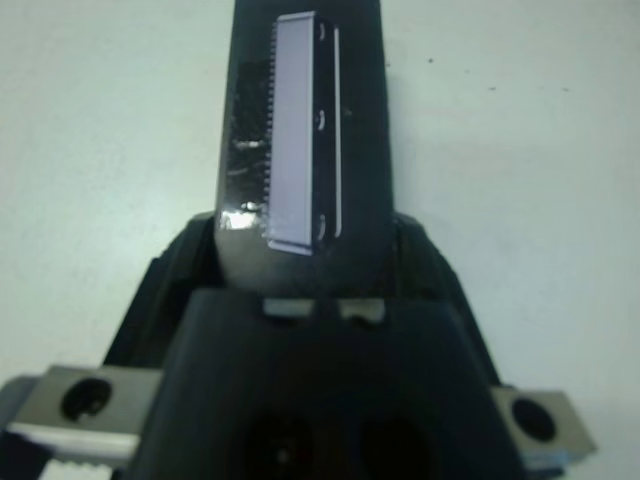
How far is the spot at pixel column 415, row 284 to the spot at pixel column 95, row 275 (millimeters)?
About 168 mm
So how far away from us is the spot at pixel column 287, row 190 in this picture (millimeters)?
About 92 mm
I want to know how far the spot at pixel column 254, row 219 is from the camera. In millimeters, please.
About 93 mm
Do you think the spot at pixel column 50, row 81 or the spot at pixel column 95, row 275 is closer to the camera?
The spot at pixel column 95, row 275
Next: the spot at pixel column 415, row 284 or the spot at pixel column 31, row 188, which is closer to the camera?
The spot at pixel column 415, row 284
Report the depth value at the spot at pixel column 354, row 135. In millimeters, please.
About 96 mm
Please compute the straight-line distance between the spot at pixel column 31, row 188 and the spot at pixel column 287, row 190. In millimeters, please.
About 182 mm
